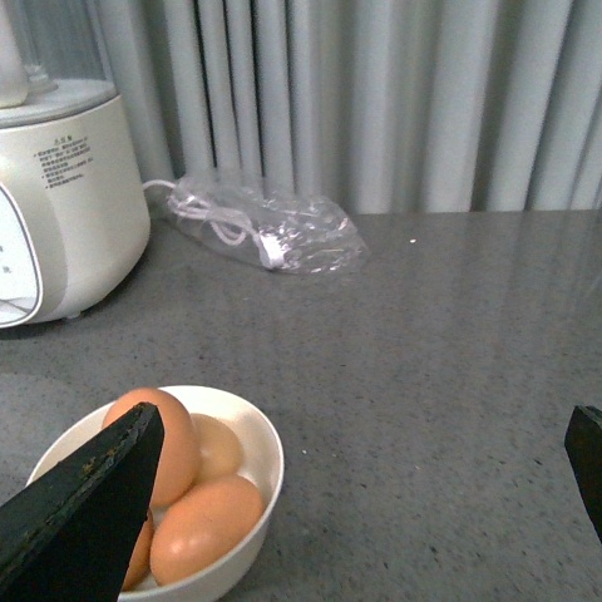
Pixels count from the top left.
If the gripper's fingertips are the origin and the axes are the camera's (x right, y down, z forward), what are the egg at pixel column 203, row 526's coordinates in millimeters?

(-56, 72, 114)

